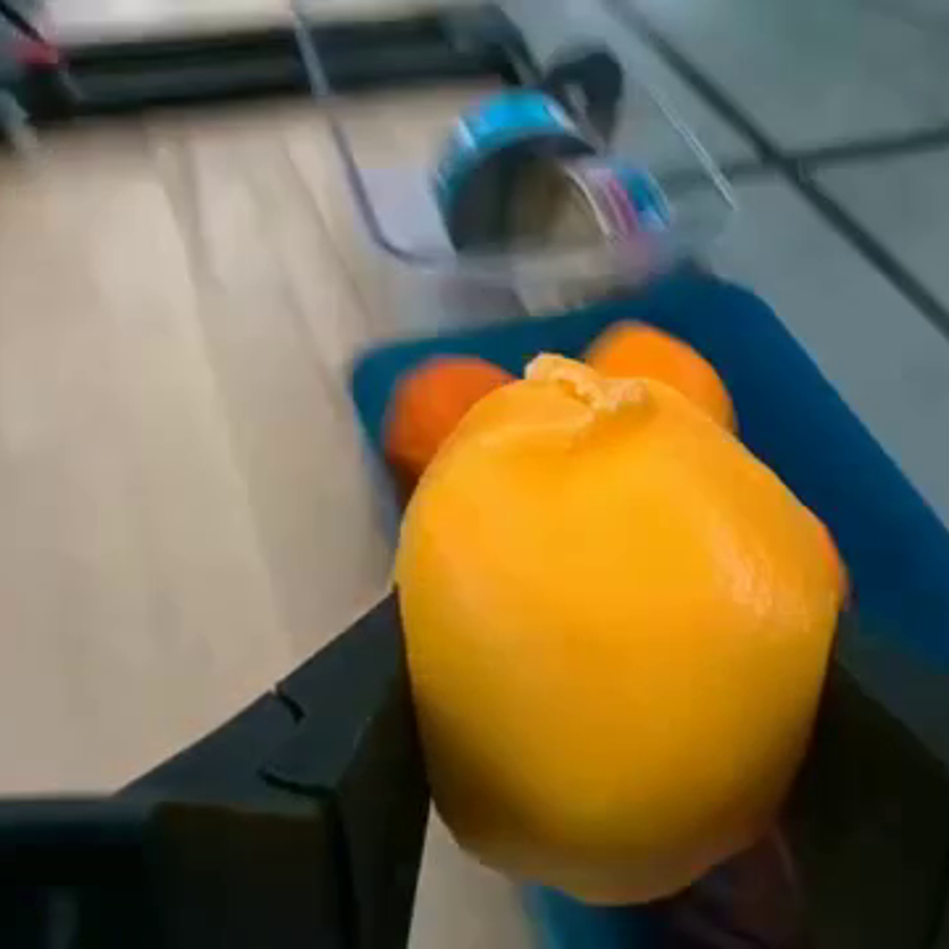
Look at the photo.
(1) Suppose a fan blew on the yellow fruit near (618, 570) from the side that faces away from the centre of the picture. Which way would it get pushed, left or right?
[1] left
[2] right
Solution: 1
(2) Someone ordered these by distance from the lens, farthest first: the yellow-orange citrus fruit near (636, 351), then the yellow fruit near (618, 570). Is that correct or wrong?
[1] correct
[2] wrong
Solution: 1
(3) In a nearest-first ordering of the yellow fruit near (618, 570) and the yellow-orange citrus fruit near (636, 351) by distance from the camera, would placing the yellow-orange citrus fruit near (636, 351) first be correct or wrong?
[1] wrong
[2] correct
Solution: 1
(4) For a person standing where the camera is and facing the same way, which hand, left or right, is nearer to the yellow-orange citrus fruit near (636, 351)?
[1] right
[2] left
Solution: 1
